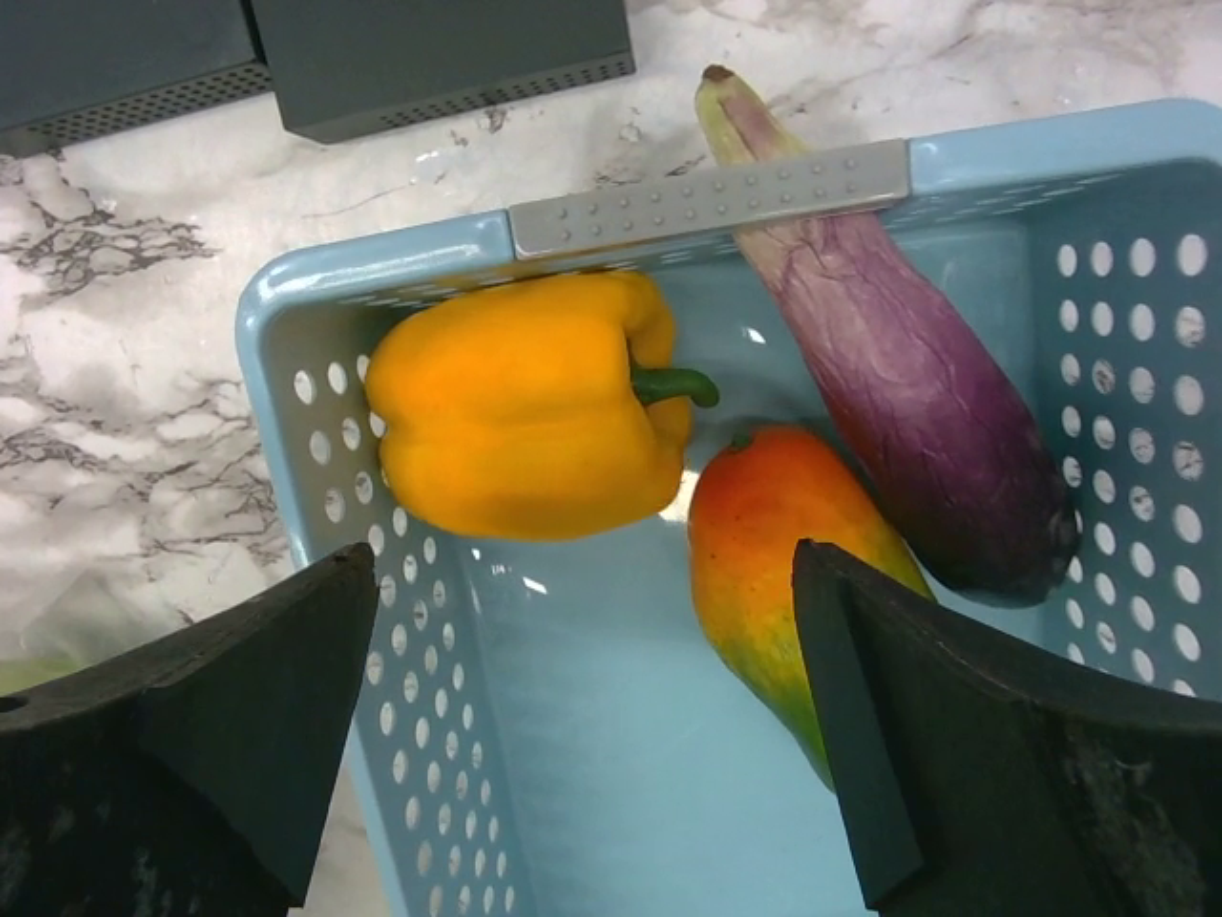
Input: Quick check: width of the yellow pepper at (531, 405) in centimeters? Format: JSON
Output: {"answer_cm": 8.8}
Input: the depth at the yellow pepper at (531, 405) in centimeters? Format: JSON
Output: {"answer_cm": 17.7}
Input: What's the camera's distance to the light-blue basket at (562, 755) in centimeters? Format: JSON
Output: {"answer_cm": 27.4}
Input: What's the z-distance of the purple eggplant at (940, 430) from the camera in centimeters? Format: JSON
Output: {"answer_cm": 17.6}
